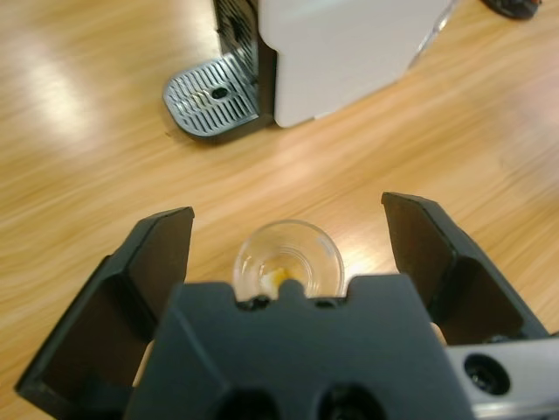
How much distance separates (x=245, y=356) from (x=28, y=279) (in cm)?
28.9

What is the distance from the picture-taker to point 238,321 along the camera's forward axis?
0.167 ft

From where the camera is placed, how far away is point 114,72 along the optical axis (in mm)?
291

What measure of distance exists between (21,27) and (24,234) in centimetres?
27.3

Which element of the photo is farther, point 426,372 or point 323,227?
point 323,227

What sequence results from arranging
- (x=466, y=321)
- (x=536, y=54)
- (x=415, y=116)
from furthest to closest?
(x=536, y=54), (x=415, y=116), (x=466, y=321)

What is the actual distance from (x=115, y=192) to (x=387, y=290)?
27.9cm

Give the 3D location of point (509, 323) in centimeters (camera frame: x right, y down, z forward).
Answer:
(5.4, 2.3, 6.2)

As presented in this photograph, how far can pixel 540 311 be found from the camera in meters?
0.26

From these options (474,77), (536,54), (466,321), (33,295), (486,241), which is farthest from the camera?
(536,54)

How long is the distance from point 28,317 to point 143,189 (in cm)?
14.7

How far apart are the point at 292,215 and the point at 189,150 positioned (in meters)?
0.13

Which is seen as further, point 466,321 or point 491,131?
point 491,131

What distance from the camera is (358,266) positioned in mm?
257

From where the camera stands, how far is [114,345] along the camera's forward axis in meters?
0.07

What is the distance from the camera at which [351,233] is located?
265mm

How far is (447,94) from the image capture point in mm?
324

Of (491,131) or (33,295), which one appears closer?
(33,295)

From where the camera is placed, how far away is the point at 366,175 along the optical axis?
28.4 cm

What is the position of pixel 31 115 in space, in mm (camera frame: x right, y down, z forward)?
(-270, -118, 268)

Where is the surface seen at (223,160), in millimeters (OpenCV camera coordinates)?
(-66, -70, 274)

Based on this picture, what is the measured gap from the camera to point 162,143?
0.27 m

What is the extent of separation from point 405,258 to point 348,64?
214 mm
